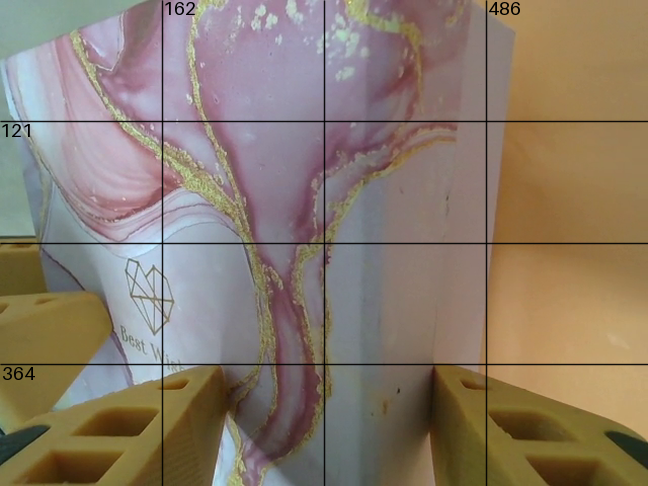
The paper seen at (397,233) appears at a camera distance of 6cm.
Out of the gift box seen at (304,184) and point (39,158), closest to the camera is the gift box seen at (304,184).
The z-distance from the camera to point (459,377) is 8cm.
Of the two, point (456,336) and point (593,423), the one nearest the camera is point (593,423).
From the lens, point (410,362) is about 7cm away.
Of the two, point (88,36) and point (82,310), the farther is point (82,310).
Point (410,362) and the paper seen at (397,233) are 3cm apart.
